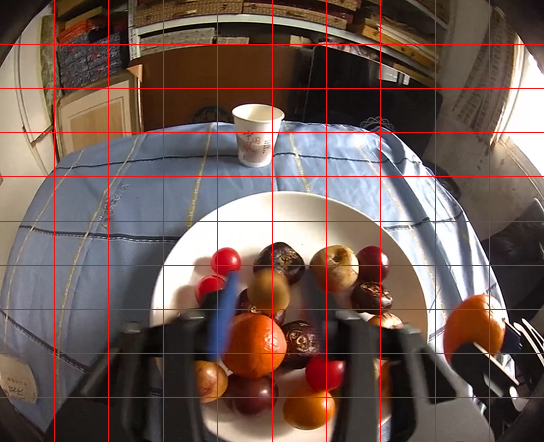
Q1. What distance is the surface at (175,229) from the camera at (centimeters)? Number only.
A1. 22.8

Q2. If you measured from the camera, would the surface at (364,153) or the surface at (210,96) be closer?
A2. surface at (364,153)

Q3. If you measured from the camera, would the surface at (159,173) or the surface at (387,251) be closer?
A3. surface at (387,251)

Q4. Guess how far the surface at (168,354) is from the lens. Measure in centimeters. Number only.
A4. 5.4

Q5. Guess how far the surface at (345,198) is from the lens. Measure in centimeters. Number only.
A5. 29.5

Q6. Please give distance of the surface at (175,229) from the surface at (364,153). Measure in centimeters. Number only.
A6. 38.4

